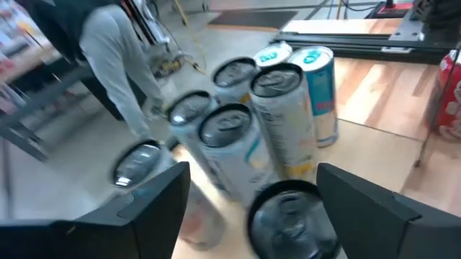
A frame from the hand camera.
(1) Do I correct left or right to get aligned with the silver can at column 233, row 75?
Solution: left
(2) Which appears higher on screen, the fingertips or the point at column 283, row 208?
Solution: The fingertips
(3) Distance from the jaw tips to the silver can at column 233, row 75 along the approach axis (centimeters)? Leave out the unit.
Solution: 17.5
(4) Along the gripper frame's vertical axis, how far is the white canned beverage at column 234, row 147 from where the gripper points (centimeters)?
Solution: down 2.3
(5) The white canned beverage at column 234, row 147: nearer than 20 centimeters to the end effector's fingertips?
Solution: Yep
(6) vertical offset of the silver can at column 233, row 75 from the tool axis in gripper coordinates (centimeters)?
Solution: up 2.4
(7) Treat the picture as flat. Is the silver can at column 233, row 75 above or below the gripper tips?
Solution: Above
